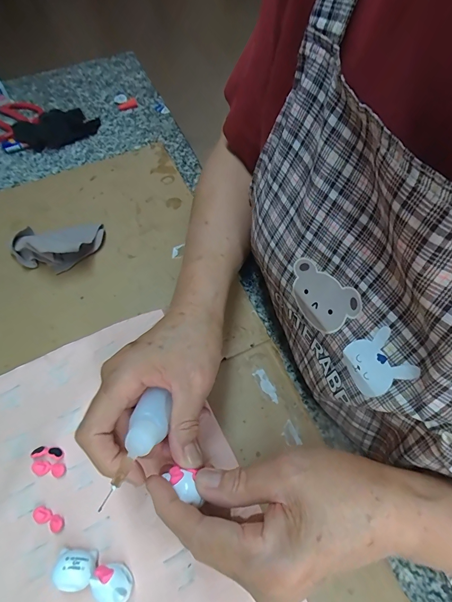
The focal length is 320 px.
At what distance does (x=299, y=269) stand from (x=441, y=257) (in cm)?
9.1

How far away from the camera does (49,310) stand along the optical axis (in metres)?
0.323

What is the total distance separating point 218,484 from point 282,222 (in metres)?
0.167

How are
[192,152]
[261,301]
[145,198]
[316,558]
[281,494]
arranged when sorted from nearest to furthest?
[316,558]
[281,494]
[261,301]
[145,198]
[192,152]

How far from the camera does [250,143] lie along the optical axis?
29.7cm

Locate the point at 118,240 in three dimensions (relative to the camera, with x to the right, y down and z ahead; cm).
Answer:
(-12.0, -6.7, 36.6)

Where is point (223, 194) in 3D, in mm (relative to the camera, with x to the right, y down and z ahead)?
(-2, -100, 312)

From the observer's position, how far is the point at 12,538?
22.0cm

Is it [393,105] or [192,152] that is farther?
[192,152]

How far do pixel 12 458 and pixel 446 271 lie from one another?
313 millimetres

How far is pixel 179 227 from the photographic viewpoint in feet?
1.233

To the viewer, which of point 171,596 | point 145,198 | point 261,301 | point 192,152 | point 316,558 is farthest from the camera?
point 192,152

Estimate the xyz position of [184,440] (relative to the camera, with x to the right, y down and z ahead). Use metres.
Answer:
(-0.026, 0.088, 0.198)

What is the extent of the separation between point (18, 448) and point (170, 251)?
0.226 meters

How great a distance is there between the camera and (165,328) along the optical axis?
0.711 ft

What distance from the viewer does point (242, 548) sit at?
14.3cm

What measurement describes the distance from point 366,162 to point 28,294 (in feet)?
1.082

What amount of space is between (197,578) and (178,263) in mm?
268

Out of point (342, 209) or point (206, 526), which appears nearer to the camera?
point (206, 526)

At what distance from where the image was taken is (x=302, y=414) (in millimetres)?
258

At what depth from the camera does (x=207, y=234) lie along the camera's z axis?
0.288 m

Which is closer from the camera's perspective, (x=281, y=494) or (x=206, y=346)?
(x=281, y=494)

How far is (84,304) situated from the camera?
327 millimetres
